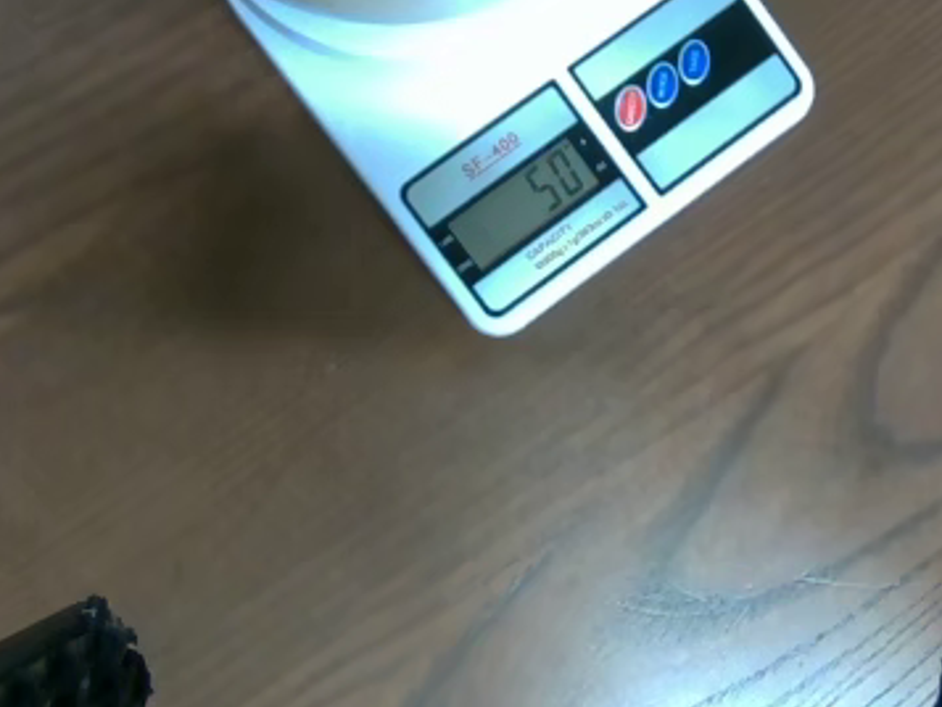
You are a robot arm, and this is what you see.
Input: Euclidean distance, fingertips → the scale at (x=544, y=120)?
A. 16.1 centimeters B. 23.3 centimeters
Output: B.
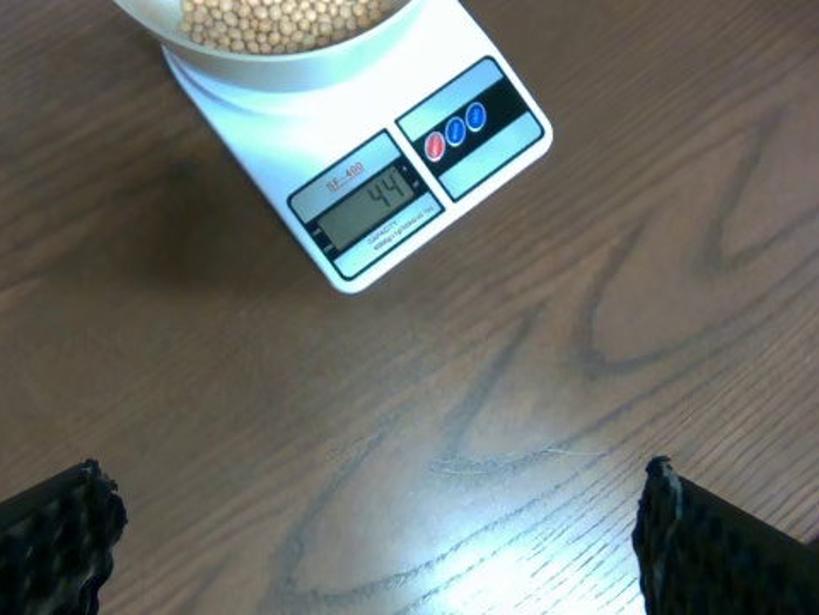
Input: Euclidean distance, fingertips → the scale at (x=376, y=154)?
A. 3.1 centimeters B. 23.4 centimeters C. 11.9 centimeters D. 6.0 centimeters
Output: B.
